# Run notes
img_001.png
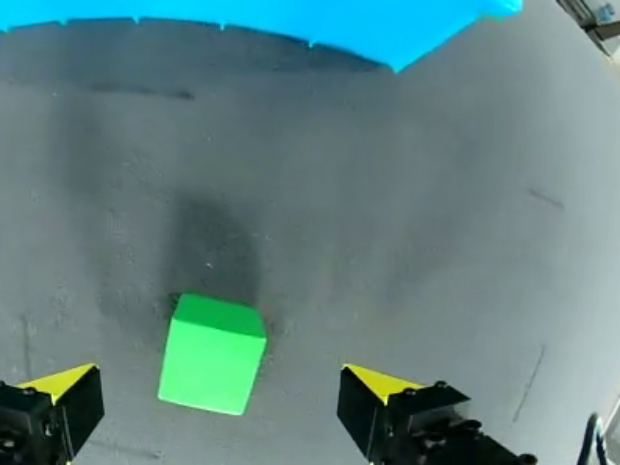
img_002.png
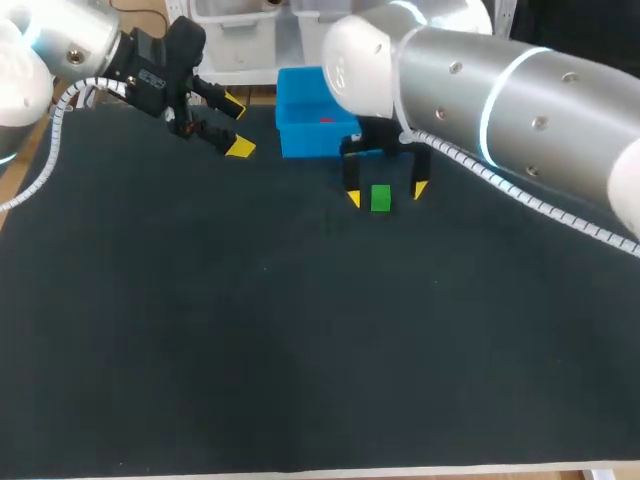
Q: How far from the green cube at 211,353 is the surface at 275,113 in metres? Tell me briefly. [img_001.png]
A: The distance is about 0.083 meters.
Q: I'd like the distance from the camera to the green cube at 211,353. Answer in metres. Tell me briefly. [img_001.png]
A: About 0.086 meters.
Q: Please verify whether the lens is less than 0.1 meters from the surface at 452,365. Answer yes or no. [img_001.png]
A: No.
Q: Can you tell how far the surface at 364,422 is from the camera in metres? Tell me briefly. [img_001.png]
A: About 0.086 meters.
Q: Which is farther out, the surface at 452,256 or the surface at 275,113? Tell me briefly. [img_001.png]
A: The surface at 452,256, I'd say.
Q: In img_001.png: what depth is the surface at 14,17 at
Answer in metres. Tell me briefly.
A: The surface at 14,17 sits about 0.071 meters away.
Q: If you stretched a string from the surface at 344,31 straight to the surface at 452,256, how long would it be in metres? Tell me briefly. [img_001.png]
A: Around 0.100 meters.
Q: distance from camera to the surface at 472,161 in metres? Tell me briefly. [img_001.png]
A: Somewhere near 0.135 meters.
